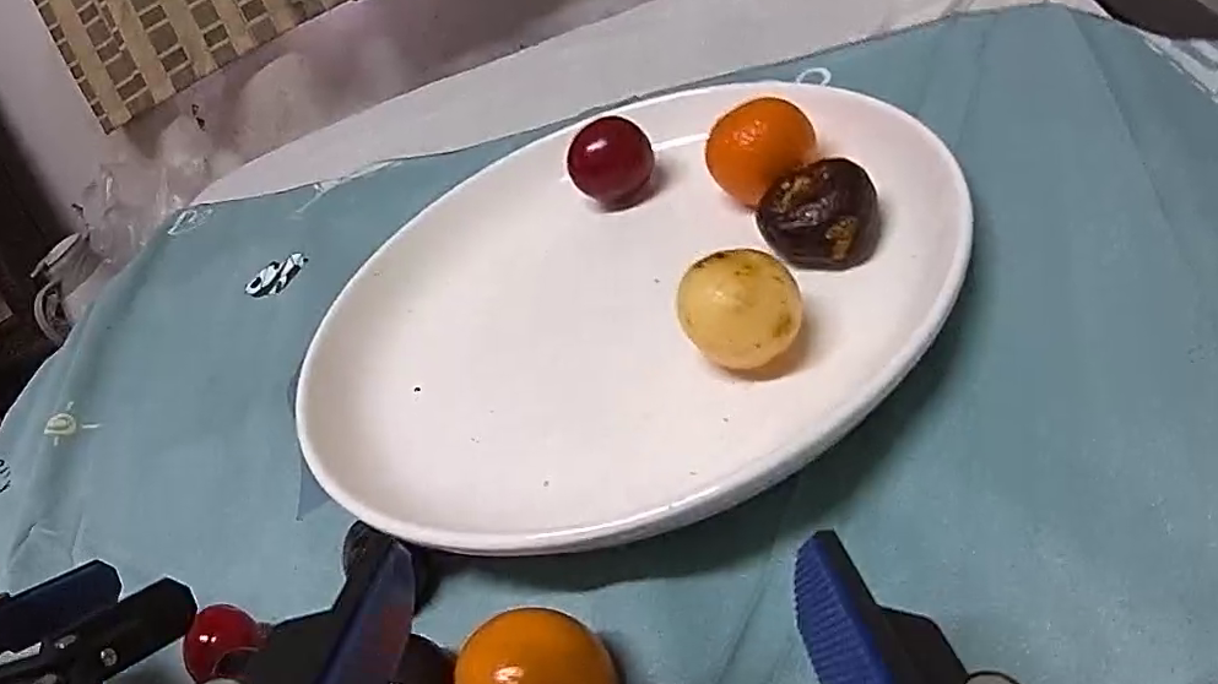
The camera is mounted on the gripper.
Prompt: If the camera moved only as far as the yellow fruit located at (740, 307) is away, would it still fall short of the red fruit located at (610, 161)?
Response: yes

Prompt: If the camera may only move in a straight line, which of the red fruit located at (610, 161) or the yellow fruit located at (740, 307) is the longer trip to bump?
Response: the red fruit

